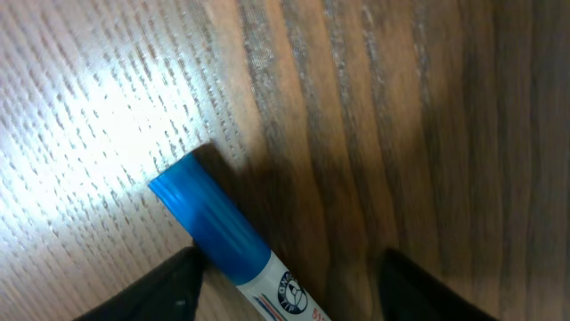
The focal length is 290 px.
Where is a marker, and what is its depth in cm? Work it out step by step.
Pixel: (187, 190)
Endpoints: (219, 268), (258, 235)
Size in pixels = √((258 - 219)² + (268 - 235)²) = 51 px
Actual size ≈ 1.4 cm
Distance from the camera = focal length × actual size / size in pixels = 290 × 1.4 / 51 = 8.0 cm
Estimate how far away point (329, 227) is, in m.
0.094
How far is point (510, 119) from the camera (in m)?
0.080
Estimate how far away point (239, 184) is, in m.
0.090
